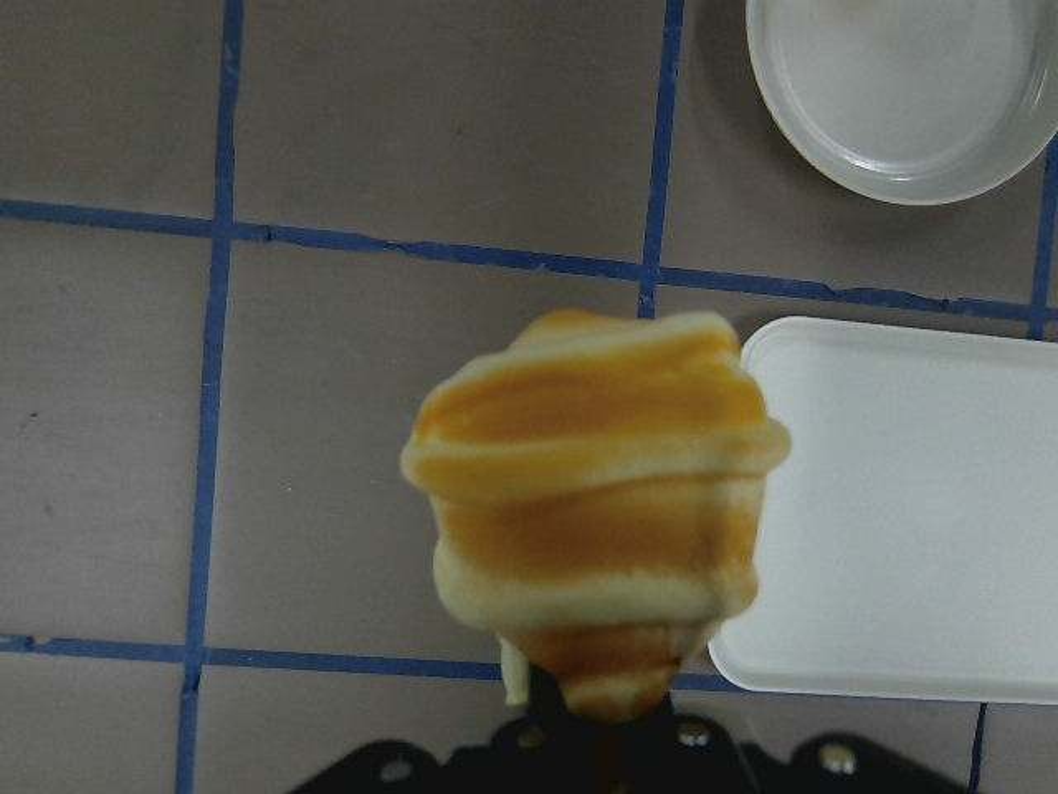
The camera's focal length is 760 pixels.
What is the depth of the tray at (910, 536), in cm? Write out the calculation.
Physical size ~ 22.3 cm
Edge pixels: (882, 694), (899, 328)
Apparent size = sqrt((899 - 882)**2 + (694 - 328)**2) = 366 px
Distance from the camera = focal length * physical size / apparent size = 760 * 22.3 / 366 = 46.3 cm
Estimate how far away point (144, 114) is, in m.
0.41
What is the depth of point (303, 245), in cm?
42.2
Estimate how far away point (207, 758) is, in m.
0.44
